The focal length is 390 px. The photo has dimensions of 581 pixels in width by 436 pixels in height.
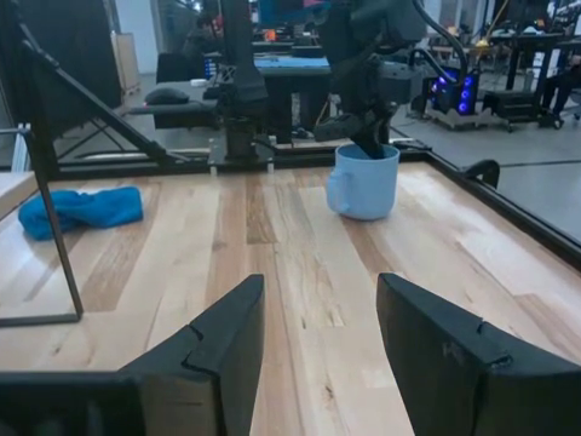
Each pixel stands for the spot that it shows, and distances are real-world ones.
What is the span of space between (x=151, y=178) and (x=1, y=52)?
0.304 m

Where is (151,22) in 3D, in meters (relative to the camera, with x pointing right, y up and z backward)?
(-1.785, 2.512, -4.974)

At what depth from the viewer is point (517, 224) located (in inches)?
21.00

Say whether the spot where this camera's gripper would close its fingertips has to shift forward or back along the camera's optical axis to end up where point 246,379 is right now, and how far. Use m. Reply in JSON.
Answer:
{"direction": "back", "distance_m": 0.032}

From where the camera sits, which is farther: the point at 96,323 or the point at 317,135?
the point at 317,135

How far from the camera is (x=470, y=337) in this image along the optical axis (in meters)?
0.067

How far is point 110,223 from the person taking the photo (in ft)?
1.791

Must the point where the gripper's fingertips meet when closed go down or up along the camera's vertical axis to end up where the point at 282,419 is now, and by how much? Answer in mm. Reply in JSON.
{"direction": "down", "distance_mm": 122}

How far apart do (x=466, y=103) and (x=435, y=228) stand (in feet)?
15.678

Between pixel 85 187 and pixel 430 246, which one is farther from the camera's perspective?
pixel 85 187

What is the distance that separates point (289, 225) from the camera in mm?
545

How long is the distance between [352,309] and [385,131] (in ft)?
0.908

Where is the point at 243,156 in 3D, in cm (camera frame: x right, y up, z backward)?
(-9.0, 11.7, -75.2)

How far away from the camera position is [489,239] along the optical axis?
502 mm

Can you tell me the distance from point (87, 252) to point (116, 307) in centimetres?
13.3

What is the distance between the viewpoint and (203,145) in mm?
906

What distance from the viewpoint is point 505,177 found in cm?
337.9

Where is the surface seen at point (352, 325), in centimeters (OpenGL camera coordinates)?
(5.7, -9.8, -35.8)

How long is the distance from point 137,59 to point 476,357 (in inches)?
231.17

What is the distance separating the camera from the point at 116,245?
0.500 meters

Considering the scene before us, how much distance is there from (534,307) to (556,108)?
210.10 inches

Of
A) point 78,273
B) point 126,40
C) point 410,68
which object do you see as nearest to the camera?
point 78,273

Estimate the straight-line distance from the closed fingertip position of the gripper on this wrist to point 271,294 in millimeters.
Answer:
299

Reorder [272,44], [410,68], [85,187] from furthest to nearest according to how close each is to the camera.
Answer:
[272,44] > [85,187] > [410,68]

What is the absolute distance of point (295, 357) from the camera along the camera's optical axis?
1.060 feet

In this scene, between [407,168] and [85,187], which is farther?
[407,168]

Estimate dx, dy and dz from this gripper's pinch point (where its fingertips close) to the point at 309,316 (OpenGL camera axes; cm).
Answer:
(0.9, -7.5, -26.2)
